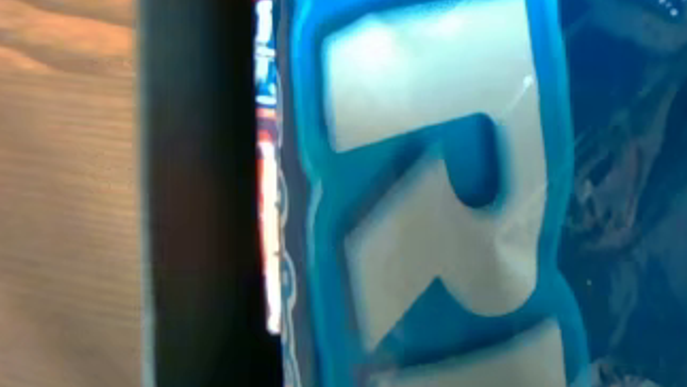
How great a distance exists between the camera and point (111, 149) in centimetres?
25.9

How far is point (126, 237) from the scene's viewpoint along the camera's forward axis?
266 millimetres

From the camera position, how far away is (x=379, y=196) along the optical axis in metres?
0.06

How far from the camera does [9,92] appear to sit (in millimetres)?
270

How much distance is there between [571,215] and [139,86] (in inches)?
4.72

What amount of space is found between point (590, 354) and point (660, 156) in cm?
1.7

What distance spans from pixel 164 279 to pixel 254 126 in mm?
42

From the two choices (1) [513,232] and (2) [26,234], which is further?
(2) [26,234]

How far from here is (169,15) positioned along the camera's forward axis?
0.505 feet

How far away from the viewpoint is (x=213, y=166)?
17.1cm

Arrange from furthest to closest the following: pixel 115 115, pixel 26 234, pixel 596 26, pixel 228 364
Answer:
pixel 26 234, pixel 115 115, pixel 228 364, pixel 596 26

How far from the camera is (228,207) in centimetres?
17.7

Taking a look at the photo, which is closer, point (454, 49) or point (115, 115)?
point (454, 49)

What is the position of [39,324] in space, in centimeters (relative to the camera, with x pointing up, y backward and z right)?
(-5.0, -29.3, -11.5)

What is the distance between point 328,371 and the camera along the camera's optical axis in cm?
5.9

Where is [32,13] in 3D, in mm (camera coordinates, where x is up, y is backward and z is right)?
(63, -257, -105)

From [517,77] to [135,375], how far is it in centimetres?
25.9

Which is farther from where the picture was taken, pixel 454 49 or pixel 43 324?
pixel 43 324

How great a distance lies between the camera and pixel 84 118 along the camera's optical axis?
0.853ft

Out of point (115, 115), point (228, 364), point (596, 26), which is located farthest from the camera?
point (115, 115)

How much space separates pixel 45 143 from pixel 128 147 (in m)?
0.04

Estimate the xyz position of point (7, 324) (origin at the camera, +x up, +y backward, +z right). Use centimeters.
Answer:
(-5.1, -29.9, -12.9)

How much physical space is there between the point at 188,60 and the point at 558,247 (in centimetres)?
12.4
